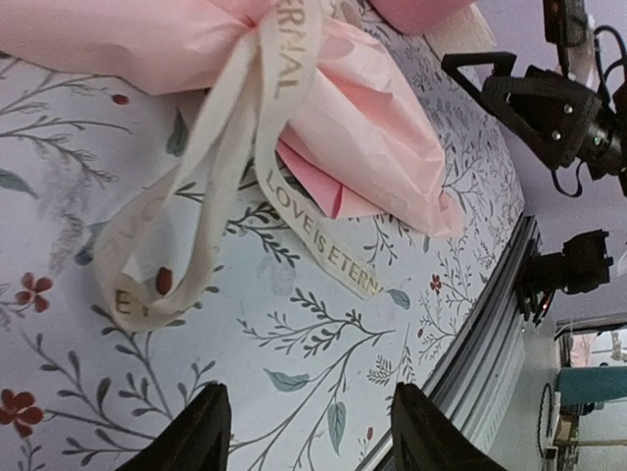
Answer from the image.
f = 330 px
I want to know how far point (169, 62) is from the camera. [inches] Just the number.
4.3
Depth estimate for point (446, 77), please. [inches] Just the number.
16.5
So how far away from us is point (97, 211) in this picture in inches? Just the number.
4.5
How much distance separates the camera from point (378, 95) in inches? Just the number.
5.9
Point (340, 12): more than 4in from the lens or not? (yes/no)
Yes
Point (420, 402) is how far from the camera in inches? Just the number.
3.0
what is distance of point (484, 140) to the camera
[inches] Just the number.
18.4
